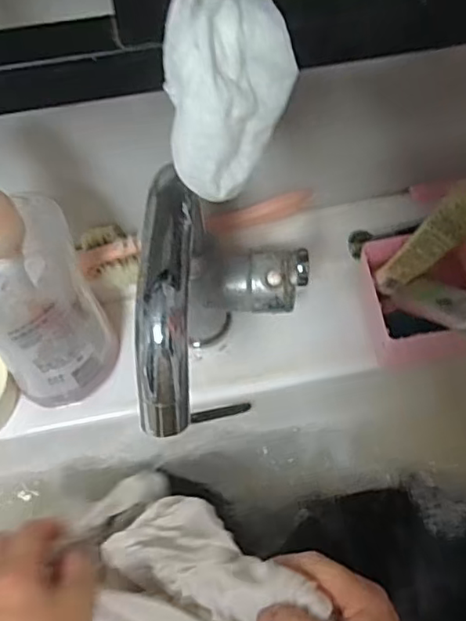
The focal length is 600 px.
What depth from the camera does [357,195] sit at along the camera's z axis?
1.605 feet

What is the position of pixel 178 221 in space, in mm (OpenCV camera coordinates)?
(-26, -42, 279)

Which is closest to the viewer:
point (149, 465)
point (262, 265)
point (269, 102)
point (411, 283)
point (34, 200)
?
point (269, 102)

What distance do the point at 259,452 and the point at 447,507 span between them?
6.34 inches

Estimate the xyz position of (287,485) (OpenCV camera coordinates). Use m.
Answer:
(0.047, 0.150, 0.519)

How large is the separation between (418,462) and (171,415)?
31.4 cm

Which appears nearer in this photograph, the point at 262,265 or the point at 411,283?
the point at 262,265

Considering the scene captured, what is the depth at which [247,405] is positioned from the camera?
18.84 inches

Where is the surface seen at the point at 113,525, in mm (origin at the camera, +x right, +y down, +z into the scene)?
(-97, 174, 491)

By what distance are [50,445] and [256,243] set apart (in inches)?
9.59

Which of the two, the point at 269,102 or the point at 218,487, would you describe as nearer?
the point at 269,102

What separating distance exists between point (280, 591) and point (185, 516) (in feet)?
0.32

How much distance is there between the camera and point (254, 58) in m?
0.19

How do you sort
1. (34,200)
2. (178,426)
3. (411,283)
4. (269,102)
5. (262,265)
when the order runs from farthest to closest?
(411,283) > (262,265) > (34,200) > (178,426) > (269,102)

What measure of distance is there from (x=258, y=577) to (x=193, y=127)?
0.28 m

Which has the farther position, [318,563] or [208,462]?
[208,462]

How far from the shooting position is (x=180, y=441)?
51.7 centimetres

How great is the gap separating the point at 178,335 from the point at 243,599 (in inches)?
7.50

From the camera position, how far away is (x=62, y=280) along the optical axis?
37.1 centimetres

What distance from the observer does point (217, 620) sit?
1.204 ft

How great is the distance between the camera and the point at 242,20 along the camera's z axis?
184mm

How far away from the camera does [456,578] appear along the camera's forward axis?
474 millimetres

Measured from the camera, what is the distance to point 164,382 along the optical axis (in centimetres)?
27.1
